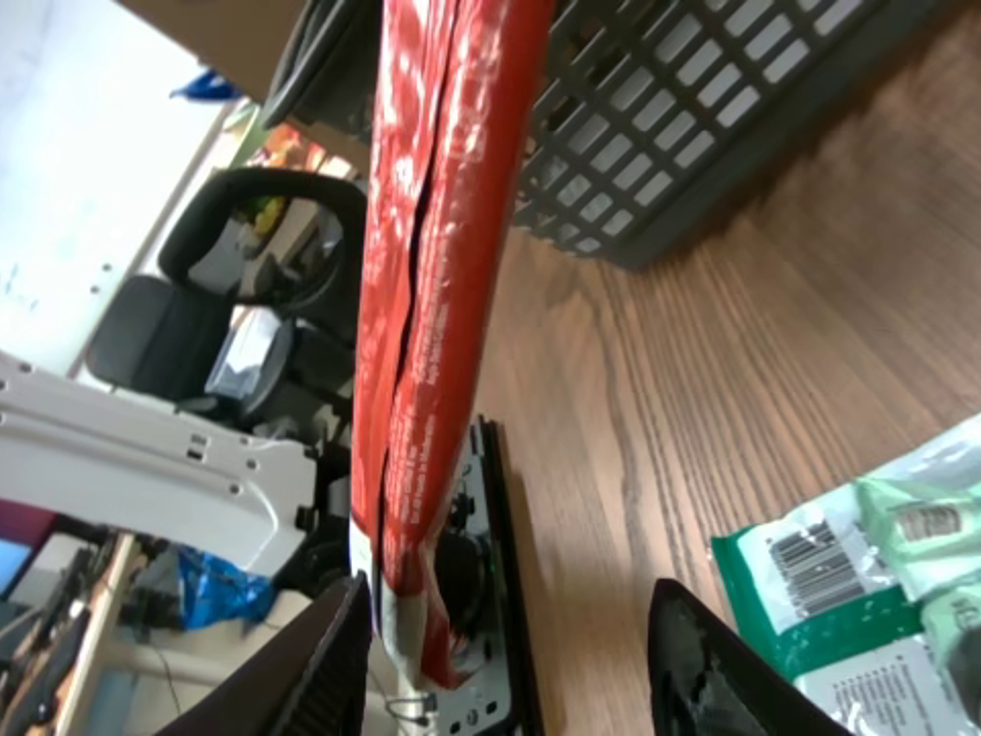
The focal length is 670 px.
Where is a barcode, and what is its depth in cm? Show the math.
Location: (812, 563)
Edges: (787, 583), (845, 556)
Apparent span = sqrt((845 - 787)^2 + (583 - 556)^2) = 64 px
Actual span ≈ 2.8 cm
Distance = focal length * actual span / apparent span = 670 * 2.8 / 64 = 29.3 cm
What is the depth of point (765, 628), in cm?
30.2
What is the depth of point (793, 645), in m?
0.29
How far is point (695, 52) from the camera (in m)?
0.39
